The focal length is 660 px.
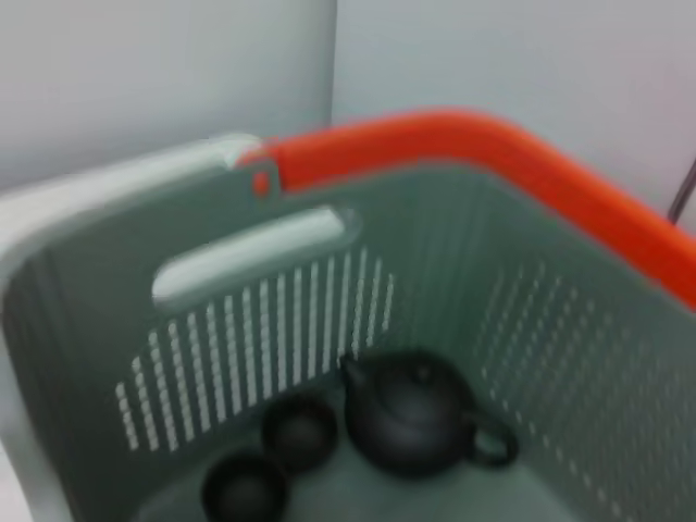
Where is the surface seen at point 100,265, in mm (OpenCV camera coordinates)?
(-106, 1, 276)

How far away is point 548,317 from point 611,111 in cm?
12.9

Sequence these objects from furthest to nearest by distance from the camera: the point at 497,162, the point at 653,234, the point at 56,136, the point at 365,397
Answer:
the point at 56,136
the point at 365,397
the point at 497,162
the point at 653,234

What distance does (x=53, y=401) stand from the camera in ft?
0.91

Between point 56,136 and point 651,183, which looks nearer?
point 651,183

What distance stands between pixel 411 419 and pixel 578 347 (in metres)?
0.10

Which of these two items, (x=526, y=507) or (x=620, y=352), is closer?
(x=620, y=352)

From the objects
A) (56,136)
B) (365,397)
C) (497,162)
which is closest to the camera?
(497,162)

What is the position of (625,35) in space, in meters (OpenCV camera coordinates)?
(0.151, -0.127, 0.370)

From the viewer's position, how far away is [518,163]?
33.6cm

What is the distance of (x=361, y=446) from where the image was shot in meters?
0.40

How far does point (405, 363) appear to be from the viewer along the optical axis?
1.342 ft

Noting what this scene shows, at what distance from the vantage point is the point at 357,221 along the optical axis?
363 millimetres

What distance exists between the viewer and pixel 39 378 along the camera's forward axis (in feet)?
0.85

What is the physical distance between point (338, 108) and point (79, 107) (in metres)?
0.24

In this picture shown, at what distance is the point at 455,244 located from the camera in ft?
1.26

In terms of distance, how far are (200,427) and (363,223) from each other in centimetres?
15.1

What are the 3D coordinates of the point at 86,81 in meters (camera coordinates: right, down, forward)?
(-0.232, -0.158, 0.576)

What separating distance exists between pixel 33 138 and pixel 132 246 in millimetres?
371

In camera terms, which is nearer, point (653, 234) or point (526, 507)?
point (653, 234)

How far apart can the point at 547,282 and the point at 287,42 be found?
41.3 cm

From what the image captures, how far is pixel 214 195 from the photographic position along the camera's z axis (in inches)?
11.65

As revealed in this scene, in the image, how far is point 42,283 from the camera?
252 mm
